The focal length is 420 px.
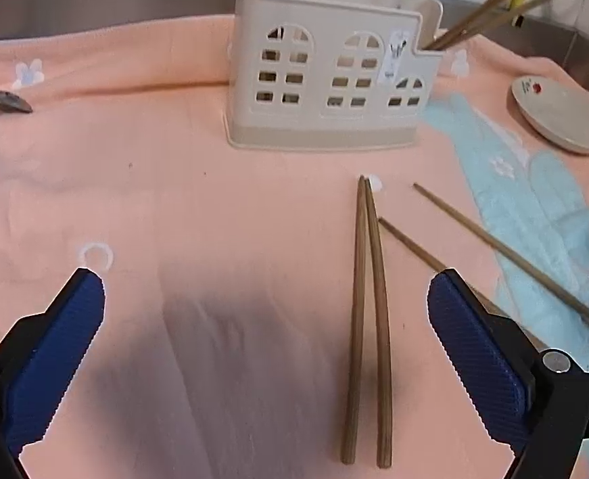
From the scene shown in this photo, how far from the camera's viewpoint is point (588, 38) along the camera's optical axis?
543mm

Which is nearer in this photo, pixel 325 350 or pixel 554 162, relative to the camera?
pixel 325 350

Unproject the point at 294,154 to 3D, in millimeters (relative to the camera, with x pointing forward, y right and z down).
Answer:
(369, 0, -76)

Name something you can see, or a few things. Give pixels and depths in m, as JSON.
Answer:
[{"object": "holder", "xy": [330, 79], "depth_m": 0.323}, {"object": "towel", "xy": [161, 194], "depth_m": 0.307}]

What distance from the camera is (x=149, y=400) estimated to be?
0.21 m

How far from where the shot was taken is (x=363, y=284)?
0.28 m

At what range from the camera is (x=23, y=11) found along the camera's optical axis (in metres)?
0.31

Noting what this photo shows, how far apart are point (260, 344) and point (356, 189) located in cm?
16.7

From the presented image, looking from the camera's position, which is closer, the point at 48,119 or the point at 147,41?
the point at 48,119

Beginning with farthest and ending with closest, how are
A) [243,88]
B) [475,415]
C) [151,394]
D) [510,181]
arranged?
[510,181]
[243,88]
[475,415]
[151,394]

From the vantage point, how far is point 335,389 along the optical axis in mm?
233

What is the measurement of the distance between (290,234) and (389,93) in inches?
6.30

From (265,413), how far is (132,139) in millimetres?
257

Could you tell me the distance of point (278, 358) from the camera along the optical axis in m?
0.24

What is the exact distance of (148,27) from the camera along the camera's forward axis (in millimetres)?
366

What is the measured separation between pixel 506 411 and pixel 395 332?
0.637 feet

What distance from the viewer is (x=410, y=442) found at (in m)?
0.21

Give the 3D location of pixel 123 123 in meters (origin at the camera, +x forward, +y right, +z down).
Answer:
(0.353, -0.159, -0.104)
